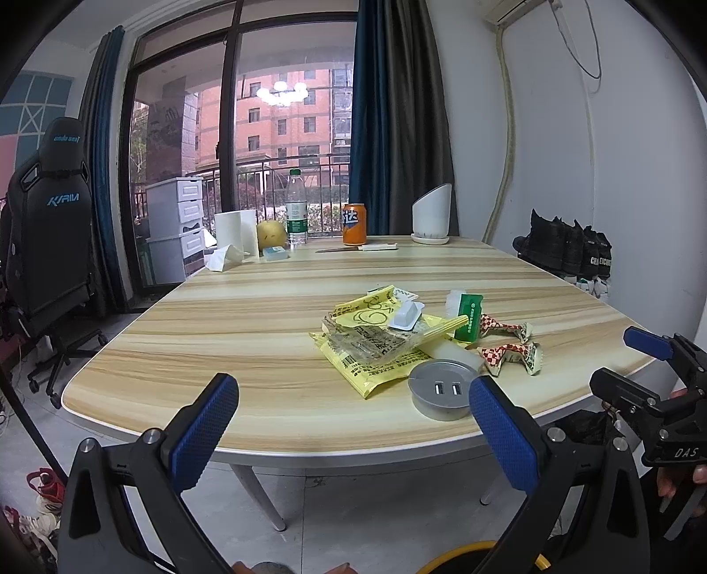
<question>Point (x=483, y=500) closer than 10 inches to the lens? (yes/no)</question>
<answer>no</answer>
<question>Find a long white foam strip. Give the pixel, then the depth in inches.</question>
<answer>not visible</answer>
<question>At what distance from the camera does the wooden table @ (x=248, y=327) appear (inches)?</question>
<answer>11.7</answer>
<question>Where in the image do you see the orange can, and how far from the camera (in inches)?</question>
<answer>(x=355, y=224), 27.1 inches</answer>
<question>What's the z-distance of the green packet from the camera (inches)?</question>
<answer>9.6</answer>
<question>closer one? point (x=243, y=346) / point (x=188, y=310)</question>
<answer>point (x=243, y=346)</answer>
